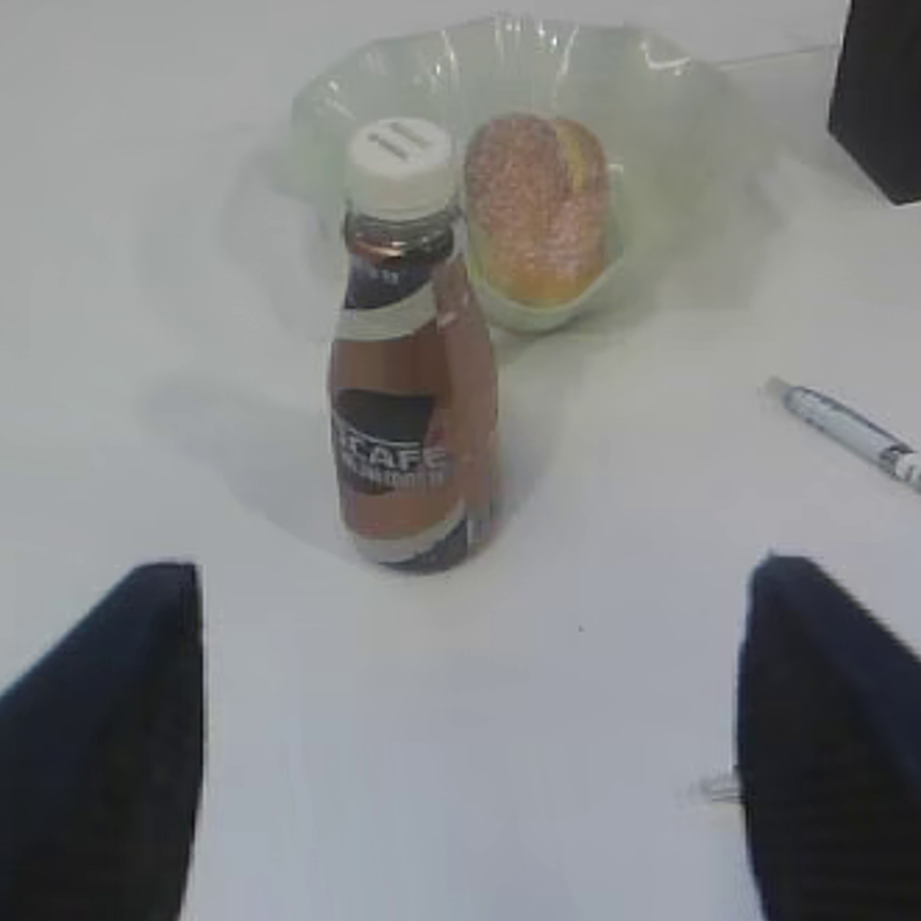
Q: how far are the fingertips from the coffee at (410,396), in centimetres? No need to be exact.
31
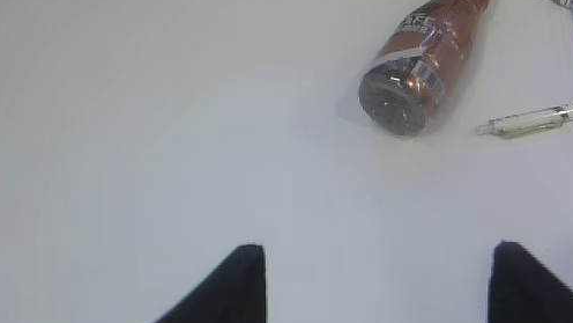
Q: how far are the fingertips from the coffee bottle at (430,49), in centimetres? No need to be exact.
28
